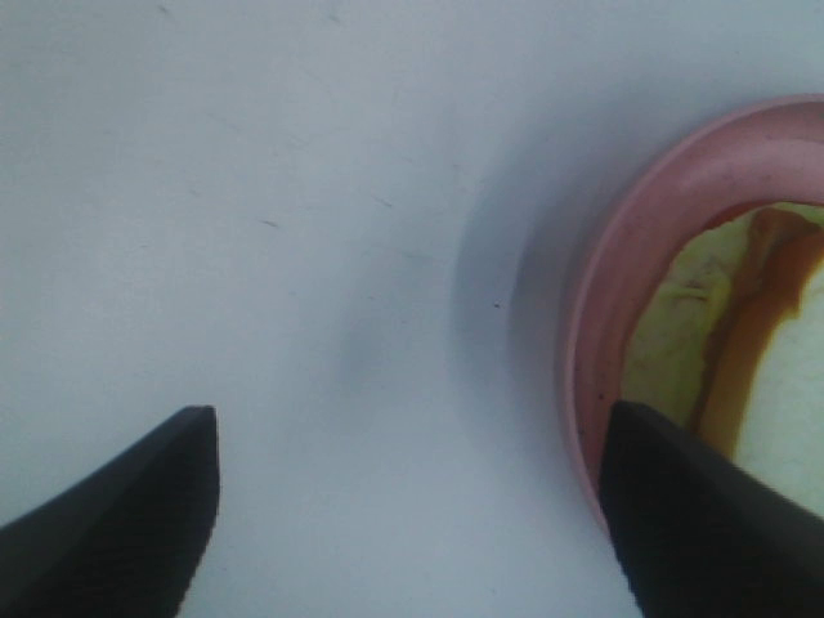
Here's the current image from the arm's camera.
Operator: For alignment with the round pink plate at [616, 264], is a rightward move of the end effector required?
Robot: Yes
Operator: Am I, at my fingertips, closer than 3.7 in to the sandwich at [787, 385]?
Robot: No
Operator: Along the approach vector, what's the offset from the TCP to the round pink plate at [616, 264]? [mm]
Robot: About 136 mm
